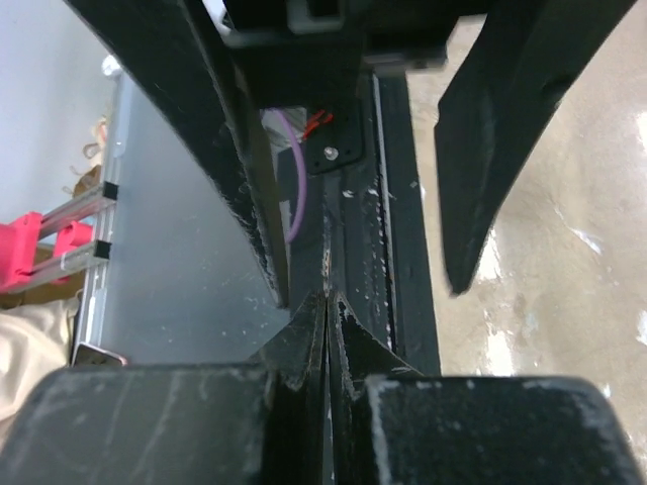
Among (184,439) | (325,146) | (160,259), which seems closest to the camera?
(184,439)

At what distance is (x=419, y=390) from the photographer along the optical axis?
3.2 centimetres

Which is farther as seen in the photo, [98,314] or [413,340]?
[98,314]

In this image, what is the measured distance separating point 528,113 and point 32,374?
1002 millimetres

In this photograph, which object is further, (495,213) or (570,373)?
(570,373)

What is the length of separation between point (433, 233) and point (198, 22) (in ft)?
0.963

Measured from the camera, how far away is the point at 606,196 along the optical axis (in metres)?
0.277

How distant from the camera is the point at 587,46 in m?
0.087

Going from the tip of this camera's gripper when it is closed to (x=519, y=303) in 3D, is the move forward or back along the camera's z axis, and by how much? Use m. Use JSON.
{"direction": "forward", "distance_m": 0.145}

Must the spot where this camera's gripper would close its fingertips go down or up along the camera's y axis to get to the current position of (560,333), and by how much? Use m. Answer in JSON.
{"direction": "down", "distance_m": 0.042}

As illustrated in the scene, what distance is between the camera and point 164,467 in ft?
0.095

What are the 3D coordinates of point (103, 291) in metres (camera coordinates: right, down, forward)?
(-0.377, 0.071, 0.652)

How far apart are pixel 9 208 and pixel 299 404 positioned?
243.8 cm

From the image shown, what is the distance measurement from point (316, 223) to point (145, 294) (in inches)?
12.49

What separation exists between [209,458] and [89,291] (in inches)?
30.11

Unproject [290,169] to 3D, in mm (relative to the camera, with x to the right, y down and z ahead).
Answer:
(-47, -91, 457)

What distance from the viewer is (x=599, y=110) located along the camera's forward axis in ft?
0.955

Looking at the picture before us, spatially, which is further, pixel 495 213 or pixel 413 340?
pixel 413 340

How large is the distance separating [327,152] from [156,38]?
13.99 inches

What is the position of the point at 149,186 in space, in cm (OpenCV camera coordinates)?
(-29.5, -10.1, 64.0)

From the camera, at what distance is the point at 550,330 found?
0.915 ft

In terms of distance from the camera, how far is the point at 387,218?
1.233ft

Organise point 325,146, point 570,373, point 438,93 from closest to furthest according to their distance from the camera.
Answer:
point 570,373
point 438,93
point 325,146

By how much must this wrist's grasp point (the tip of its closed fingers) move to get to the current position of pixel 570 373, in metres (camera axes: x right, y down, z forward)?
(0.164, 0.067, 0.117)

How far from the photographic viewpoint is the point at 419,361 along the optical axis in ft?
1.078

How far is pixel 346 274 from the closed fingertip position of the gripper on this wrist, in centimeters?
23.6

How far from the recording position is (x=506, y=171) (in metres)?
0.113
